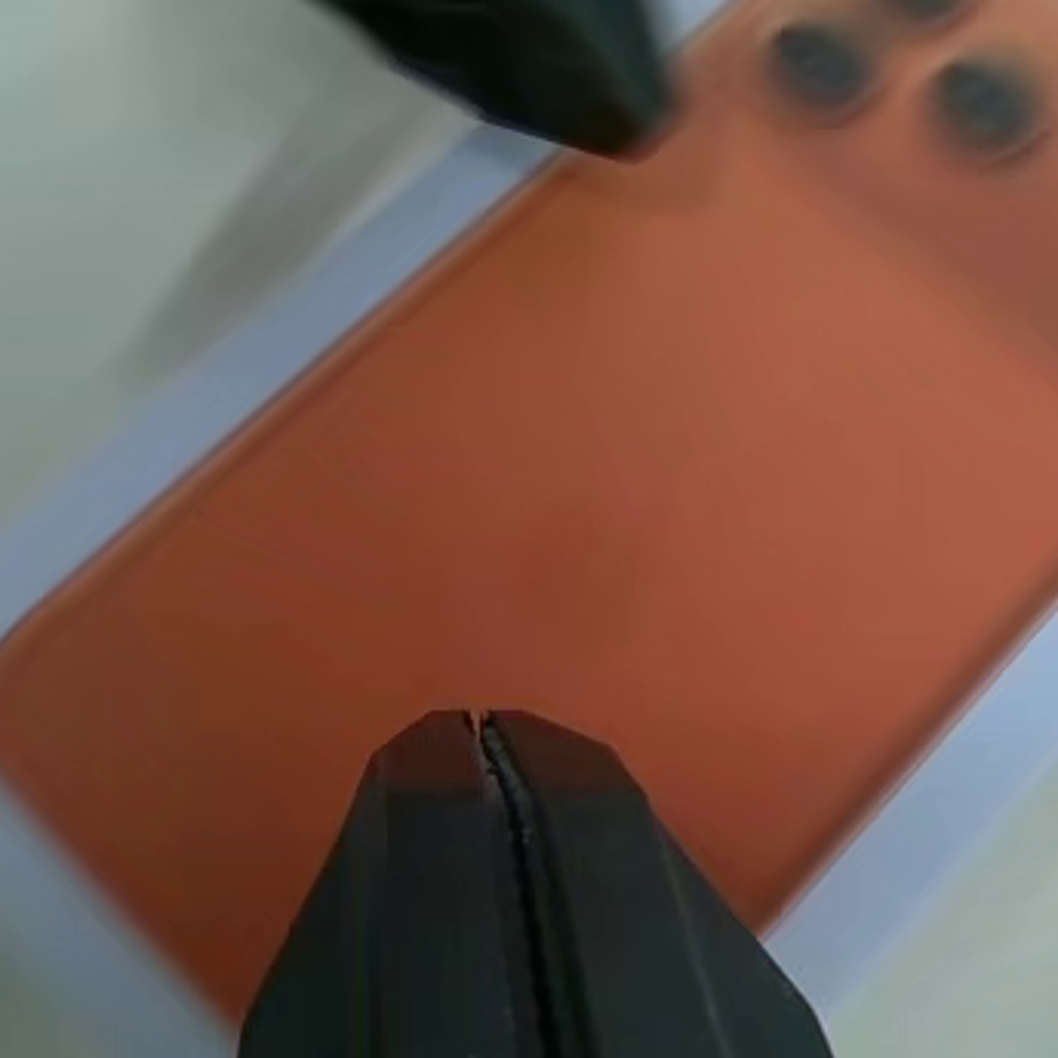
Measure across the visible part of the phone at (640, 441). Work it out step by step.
Actual span ≈ 7.2 cm
Edge pixels: (465, 239), (915, 757)
Apparent span = √((915 - 465)² + (757 - 239)²) = 686 px
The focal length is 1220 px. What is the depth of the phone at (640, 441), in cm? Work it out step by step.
Distance from the camera = focal length × actual span / apparent span = 1220 × 7.2 / 686 = 12.8 cm
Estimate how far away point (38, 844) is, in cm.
11.1
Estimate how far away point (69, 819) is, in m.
0.108
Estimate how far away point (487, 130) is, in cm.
14.1
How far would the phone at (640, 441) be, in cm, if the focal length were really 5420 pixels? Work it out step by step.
Distance from the camera = focal length × actual span / apparent span = 5420 × 7.2 / 686 = 56.9 cm
